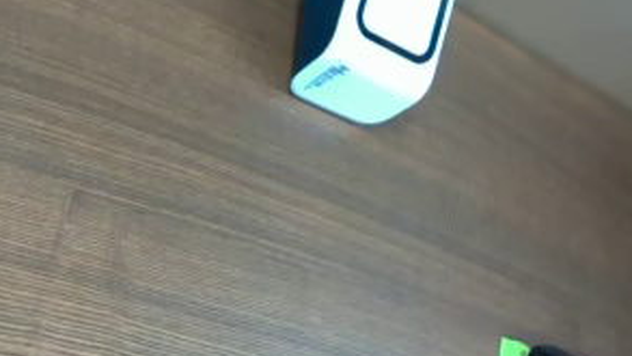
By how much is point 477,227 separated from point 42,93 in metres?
0.37

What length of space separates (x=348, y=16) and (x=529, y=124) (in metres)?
0.29

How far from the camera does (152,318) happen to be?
1.275ft

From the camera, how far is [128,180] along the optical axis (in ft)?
1.31

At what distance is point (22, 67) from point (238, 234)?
167mm

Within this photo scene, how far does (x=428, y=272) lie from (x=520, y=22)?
27.4cm

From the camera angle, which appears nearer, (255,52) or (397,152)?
(255,52)

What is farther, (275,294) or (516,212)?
(516,212)

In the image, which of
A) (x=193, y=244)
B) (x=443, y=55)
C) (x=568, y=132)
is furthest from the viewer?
(x=568, y=132)

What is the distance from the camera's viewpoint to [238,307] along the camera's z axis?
429 millimetres

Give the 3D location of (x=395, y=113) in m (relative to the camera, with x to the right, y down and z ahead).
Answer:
(0.054, -0.046, 0.518)

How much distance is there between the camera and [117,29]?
418mm

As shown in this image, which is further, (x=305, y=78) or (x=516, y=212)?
(x=516, y=212)

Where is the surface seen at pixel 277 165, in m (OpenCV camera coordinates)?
(-0.027, -0.009, 0.477)

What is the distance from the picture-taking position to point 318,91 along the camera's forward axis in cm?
49.6

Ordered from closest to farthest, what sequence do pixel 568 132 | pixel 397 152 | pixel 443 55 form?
pixel 397 152 < pixel 443 55 < pixel 568 132

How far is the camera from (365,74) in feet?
1.56

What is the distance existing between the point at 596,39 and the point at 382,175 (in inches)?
11.50

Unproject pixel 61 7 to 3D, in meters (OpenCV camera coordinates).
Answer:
(-0.151, -0.102, 0.395)

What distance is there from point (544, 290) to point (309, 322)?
0.26 meters

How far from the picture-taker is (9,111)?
14.14 inches

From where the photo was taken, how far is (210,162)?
441 mm

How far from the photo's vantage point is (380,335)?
50.1cm
